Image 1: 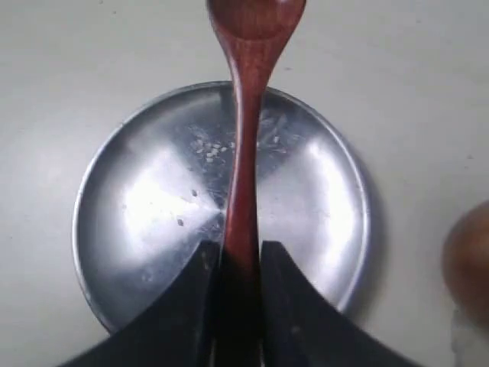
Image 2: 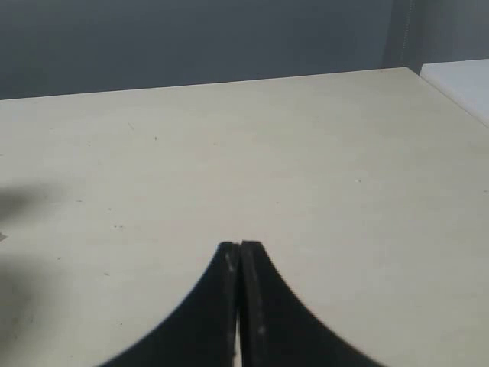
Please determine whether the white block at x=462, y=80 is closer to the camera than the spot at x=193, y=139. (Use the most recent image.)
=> no
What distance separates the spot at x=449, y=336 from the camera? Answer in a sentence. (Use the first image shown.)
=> From where the picture was taken, the spot at x=449, y=336 is about 0.221 m away.
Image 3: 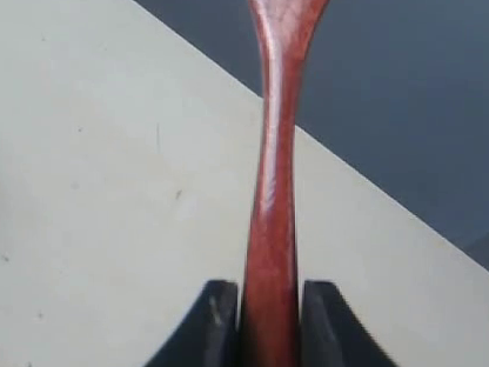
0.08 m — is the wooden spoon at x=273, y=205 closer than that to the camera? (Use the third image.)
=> no
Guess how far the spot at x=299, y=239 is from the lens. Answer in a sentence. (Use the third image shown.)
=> From where the picture was taken, the spot at x=299, y=239 is about 0.520 m away.
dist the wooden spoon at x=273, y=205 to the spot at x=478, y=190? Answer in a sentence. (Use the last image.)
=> The distance of the wooden spoon at x=273, y=205 from the spot at x=478, y=190 is about 0.913 m.
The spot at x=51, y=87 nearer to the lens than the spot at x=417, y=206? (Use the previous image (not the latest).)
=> no
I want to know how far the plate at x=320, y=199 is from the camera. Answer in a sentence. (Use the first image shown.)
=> The z-distance from the camera to the plate at x=320, y=199 is 0.255 m.
